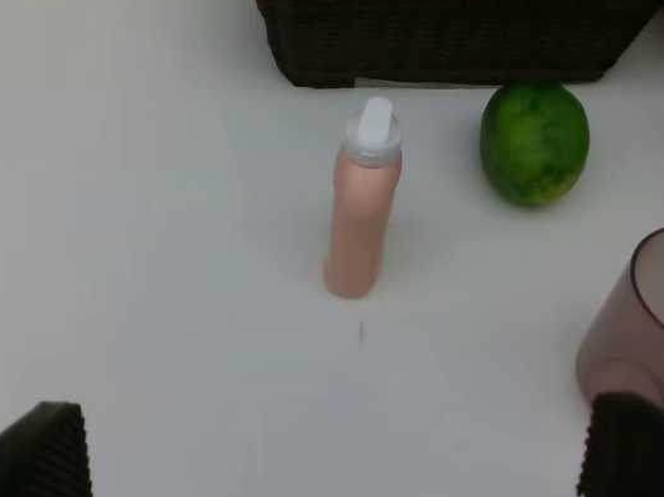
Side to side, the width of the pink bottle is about 1.1 inches.
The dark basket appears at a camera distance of 18.9 inches.
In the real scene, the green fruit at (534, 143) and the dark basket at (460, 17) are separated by 3.9 inches, point to point.
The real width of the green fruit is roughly 2.4 inches.
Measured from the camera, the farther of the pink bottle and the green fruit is the green fruit.
